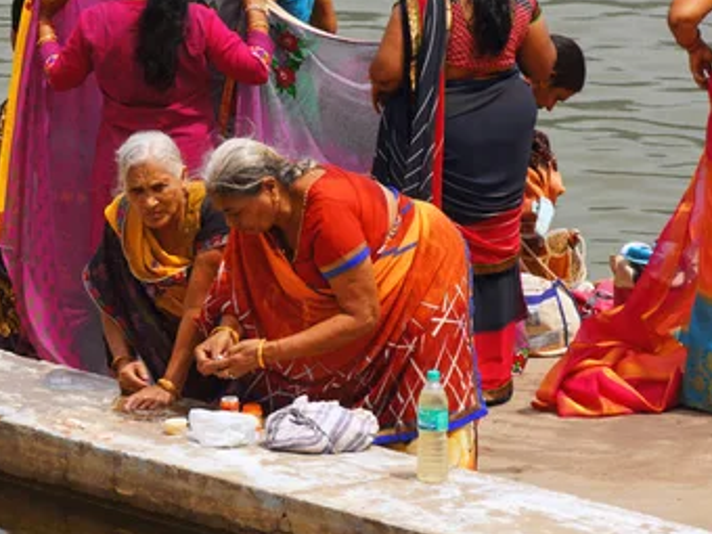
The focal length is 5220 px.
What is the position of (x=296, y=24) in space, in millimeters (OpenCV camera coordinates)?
(-191, -778, 16727)

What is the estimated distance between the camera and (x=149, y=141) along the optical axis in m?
14.5

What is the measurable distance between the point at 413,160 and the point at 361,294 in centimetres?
207

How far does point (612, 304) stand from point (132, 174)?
4.28m

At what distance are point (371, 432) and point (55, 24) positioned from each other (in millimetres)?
3146

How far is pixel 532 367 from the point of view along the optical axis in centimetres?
1775

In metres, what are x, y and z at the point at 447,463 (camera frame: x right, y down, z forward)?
(0.24, 0.51, 13.66)

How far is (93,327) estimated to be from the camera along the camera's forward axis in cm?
1715

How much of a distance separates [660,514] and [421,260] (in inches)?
37.3

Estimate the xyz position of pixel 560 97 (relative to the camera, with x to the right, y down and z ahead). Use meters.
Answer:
(0.68, -0.56, 17.33)

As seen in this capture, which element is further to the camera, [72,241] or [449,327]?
[72,241]

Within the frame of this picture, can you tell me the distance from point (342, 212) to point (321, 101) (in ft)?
10.4

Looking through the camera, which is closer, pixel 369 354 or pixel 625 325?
pixel 369 354

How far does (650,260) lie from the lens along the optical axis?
1706 cm

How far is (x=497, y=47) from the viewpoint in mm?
15876

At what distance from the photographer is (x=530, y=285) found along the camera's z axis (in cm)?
1796

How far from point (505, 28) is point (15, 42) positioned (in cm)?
202

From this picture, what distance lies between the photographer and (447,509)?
1324 centimetres

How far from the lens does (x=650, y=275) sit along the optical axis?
16856 millimetres

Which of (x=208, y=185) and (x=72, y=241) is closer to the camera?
(x=208, y=185)

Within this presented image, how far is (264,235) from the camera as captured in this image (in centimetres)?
1423
